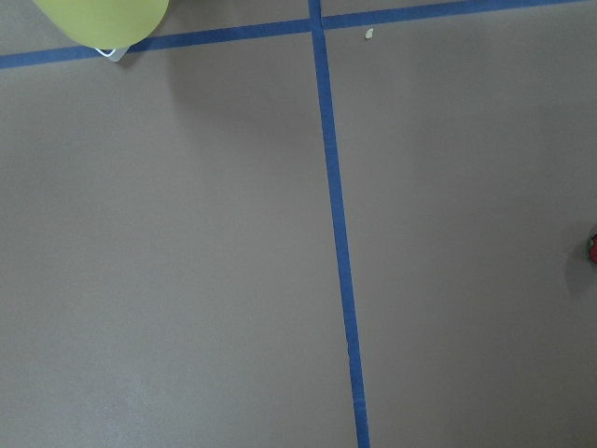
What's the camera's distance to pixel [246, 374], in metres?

0.356 m or so.

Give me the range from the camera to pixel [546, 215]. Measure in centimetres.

Approximately 34.7 cm.

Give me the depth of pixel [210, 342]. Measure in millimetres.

The depth is 353 mm.

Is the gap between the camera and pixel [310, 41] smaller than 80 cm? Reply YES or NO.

YES

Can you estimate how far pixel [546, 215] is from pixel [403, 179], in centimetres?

approx 11.9 cm

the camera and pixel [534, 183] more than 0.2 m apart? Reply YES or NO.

YES

